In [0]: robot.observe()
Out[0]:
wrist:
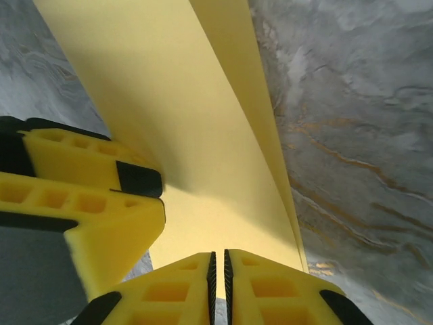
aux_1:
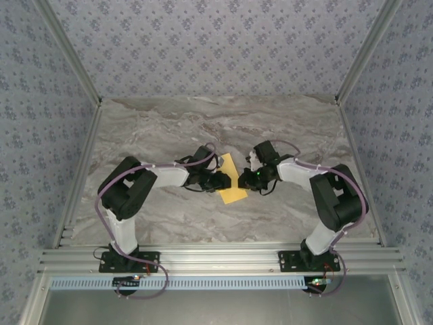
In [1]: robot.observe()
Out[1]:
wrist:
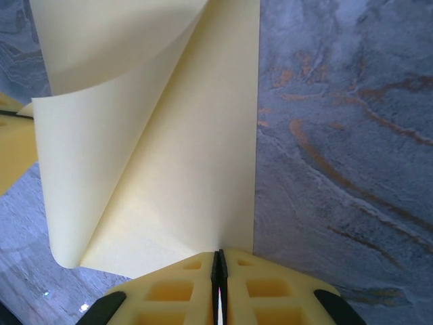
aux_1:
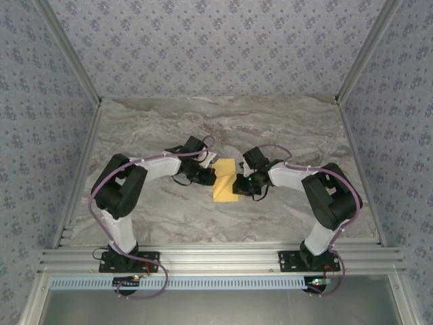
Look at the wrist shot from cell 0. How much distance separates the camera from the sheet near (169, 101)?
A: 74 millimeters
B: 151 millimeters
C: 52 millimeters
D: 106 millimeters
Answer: D: 106 millimeters
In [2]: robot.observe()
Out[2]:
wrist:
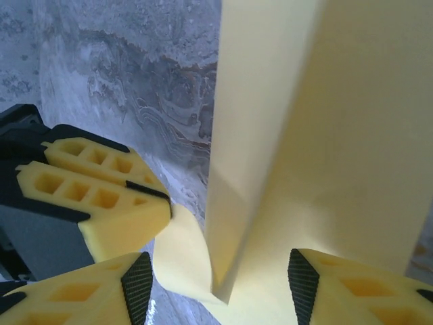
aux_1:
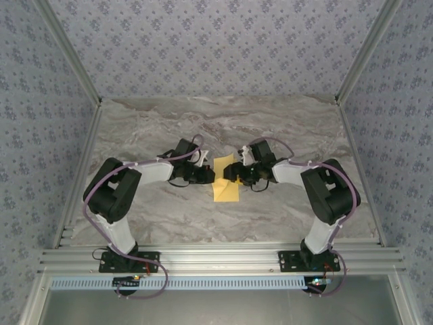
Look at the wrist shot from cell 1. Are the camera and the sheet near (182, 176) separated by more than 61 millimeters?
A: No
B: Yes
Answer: B: Yes
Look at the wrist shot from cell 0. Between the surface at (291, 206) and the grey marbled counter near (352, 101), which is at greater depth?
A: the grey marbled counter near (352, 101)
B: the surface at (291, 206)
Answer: B: the surface at (291, 206)
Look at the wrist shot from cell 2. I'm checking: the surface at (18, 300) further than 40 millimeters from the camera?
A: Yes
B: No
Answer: A: Yes
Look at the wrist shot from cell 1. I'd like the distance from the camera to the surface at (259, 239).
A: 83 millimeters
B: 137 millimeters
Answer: A: 83 millimeters
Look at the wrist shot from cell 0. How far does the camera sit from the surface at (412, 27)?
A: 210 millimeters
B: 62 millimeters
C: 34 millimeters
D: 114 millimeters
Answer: B: 62 millimeters
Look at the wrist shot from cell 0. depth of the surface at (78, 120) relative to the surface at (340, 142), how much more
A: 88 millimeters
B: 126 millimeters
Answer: A: 88 millimeters
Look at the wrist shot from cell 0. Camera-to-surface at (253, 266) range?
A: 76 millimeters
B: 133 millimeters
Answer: A: 76 millimeters
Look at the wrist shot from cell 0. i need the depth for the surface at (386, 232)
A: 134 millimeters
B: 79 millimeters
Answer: B: 79 millimeters
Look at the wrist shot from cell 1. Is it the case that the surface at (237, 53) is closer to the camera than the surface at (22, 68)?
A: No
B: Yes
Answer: B: Yes
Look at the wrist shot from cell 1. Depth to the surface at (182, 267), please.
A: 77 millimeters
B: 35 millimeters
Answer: A: 77 millimeters
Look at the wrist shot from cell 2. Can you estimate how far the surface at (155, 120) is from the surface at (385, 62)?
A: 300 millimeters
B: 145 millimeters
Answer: B: 145 millimeters
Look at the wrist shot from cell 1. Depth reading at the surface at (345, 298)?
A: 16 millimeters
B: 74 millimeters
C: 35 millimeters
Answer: B: 74 millimeters
